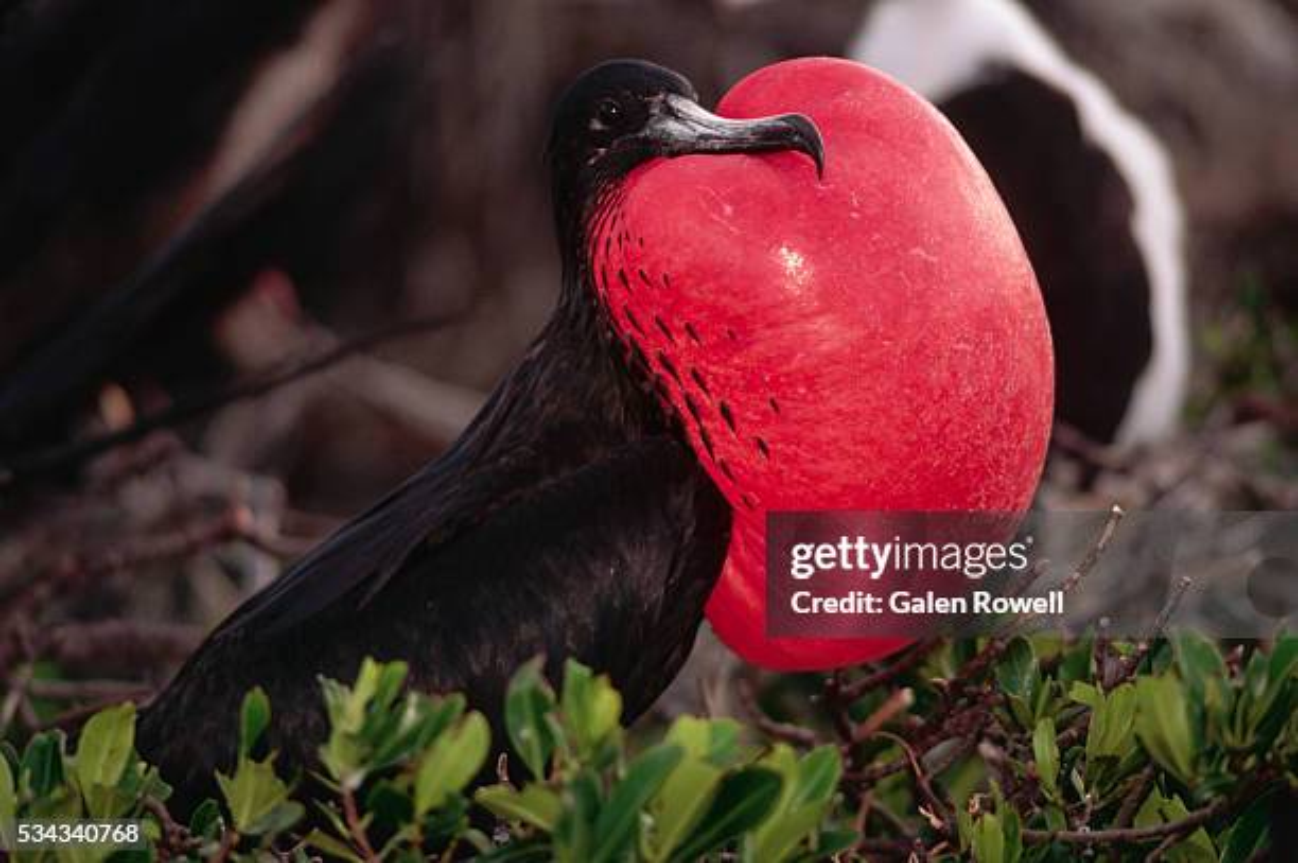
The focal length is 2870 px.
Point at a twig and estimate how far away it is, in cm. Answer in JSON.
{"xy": [1142, 832], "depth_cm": 156.4}
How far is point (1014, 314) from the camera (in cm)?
167.5
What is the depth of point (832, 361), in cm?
165.3
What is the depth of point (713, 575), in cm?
178.1
